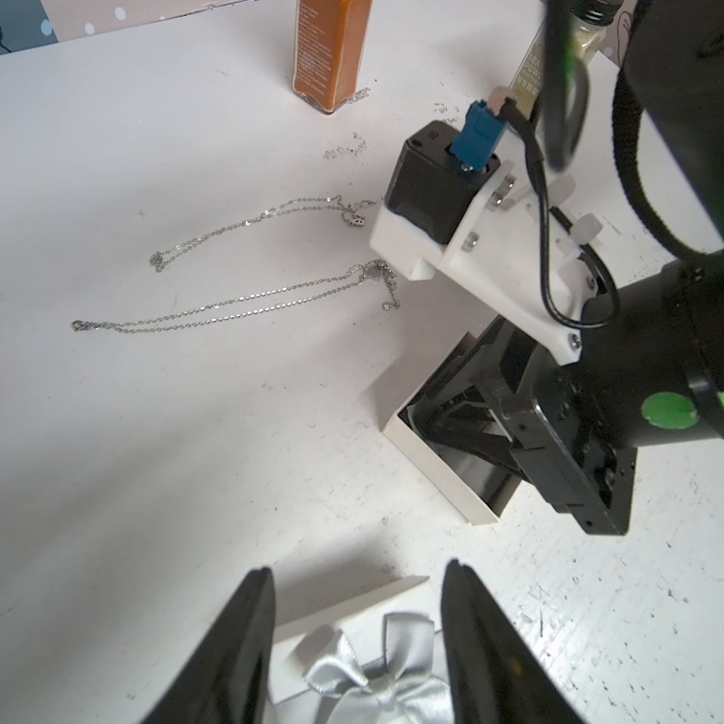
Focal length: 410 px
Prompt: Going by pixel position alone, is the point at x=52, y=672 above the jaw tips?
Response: No.

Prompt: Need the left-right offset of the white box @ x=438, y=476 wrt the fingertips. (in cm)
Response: Probably 4.5 centimetres to the right.

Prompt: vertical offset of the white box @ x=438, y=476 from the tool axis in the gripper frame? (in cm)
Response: The up/down move of the end effector in its own frame that lines it up with the white box @ x=438, y=476 is 7.1 centimetres down.

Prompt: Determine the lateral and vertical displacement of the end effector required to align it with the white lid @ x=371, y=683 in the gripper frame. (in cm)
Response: Shift 0.5 centimetres to the right and 8.4 centimetres down.

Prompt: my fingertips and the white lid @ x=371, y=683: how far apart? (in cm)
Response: The gap is 8.7 centimetres.

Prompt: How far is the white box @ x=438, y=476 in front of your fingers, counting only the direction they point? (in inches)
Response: Estimated 4.4 inches.

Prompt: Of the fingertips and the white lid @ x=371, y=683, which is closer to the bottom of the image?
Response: The white lid @ x=371, y=683 is nearer the bottom of the image than the fingertips.

